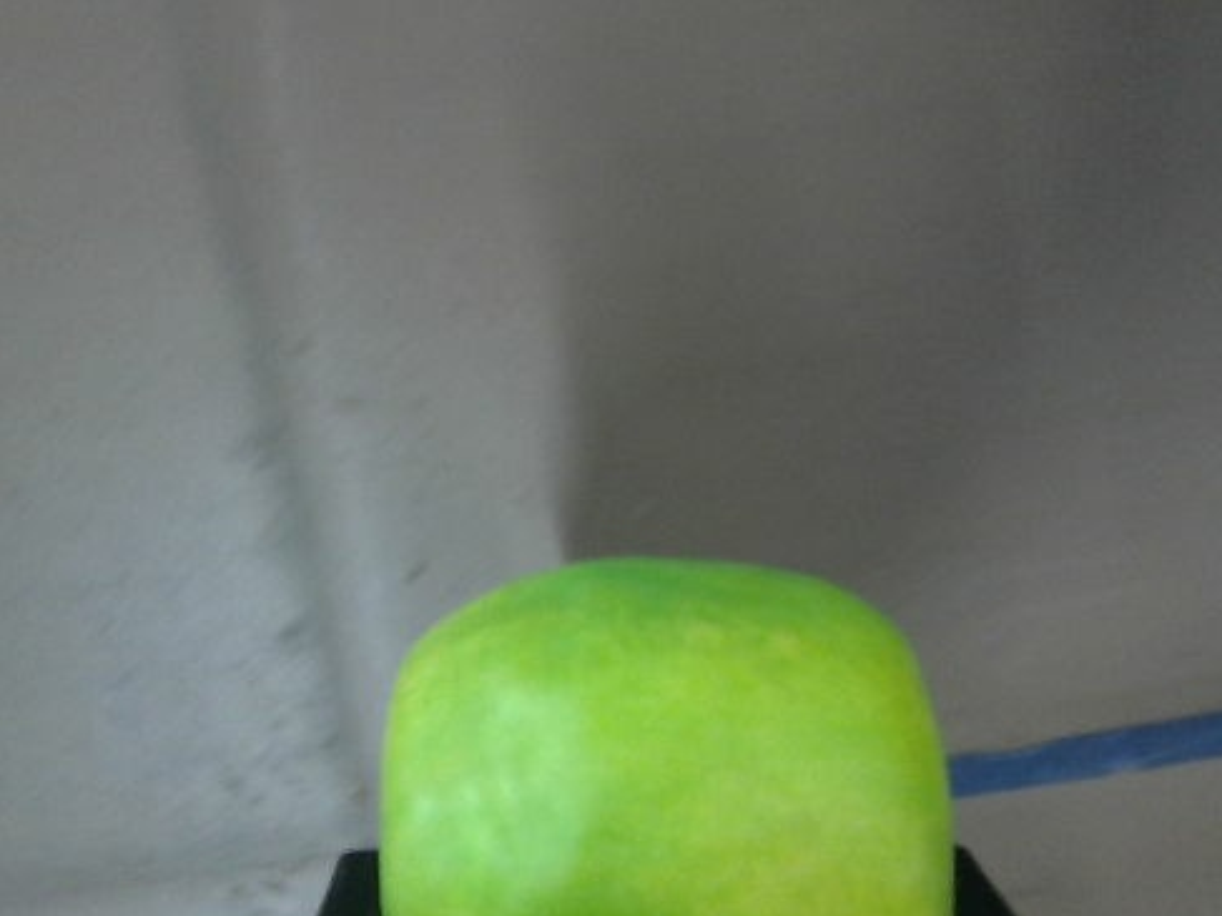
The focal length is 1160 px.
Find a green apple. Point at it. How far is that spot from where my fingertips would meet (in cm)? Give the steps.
Where the fingertips would meet: pixel (653, 907), depth ≈ 16.0 cm
Green apple: pixel (668, 794), depth ≈ 12.6 cm
Forward = object depth - fingertip depth = 12.6 - 16.0 = -3.4 cm
Right of the fingertips ≈ -0.1 cm
Down from the fingertips ≈ -2.5 cm
Distance = √(forward² + right² + down²) = √((-3.4)² + (-0.1)² + (-2.5)²) = 4.2 cm
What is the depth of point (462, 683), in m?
0.137
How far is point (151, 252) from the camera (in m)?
0.212
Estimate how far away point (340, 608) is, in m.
0.228
